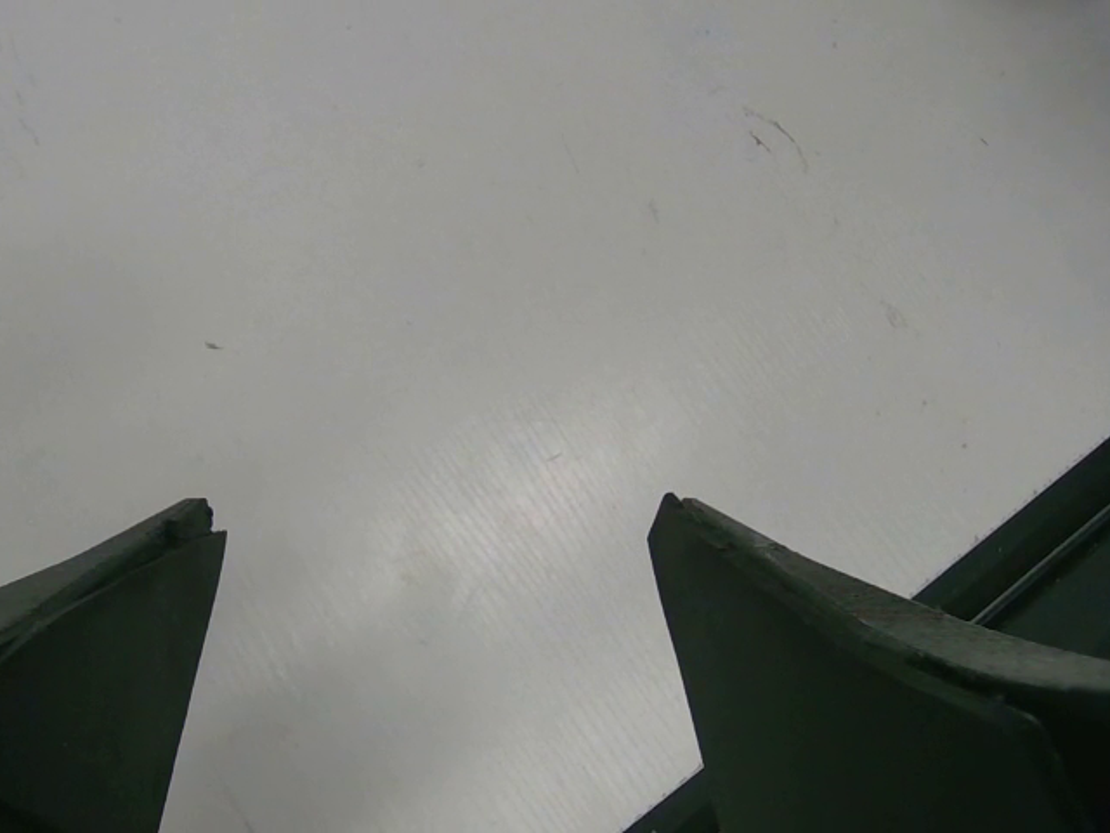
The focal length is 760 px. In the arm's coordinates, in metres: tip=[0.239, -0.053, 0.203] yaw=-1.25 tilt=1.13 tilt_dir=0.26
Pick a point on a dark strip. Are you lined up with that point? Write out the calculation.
Dark strip: at (1095, 504)
Going straight down, the gripper lands at: (393, 569)
Offset right in the picture ~ 0.363 m
Offset up in the picture ~ 0.037 m
Picture right, in the arm's axes = (cos(yaw), sin(yaw)) = (cos(-1.25), sin(-1.25)) = (0.315, -0.949)
Picture up, in the arm's axes = (-sin(yaw), cos(yaw)) = (0.949, 0.315)
Move = offset right * picture right + offset up * picture up = 0.363 * (0.315, -0.949) + 0.037 * (0.949, 0.315) = (0.149, -0.333) m
New position = tip + move = (0.239, -0.053) + (0.149, -0.333) = (0.388, -0.386) m
Distance to move = sqrt(0.149**2 + (-0.333)**2) = 0.365 m
Lined up (within 0.02 m)? 0.365 >= 0.02, so no
